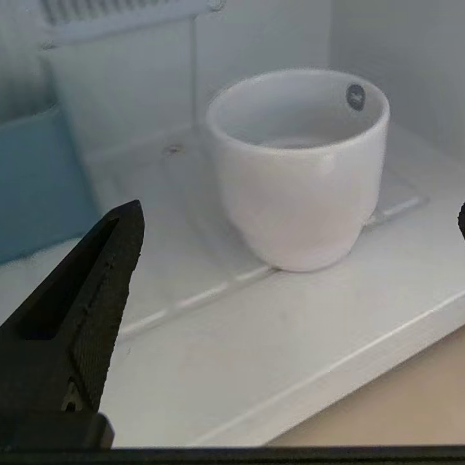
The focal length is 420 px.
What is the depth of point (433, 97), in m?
0.260
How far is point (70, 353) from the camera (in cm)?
7.1
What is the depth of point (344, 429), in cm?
20.7
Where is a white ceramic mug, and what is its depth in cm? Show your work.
Location: (298, 120)
Edge pixels: (298, 69), (298, 270)
Size in pixels = 270 - 69 = 201 px
True size ~ 9.8 cm
Depth = focal length * true size / size in pixels = 420 * 9.8 / 201 = 20.5 cm
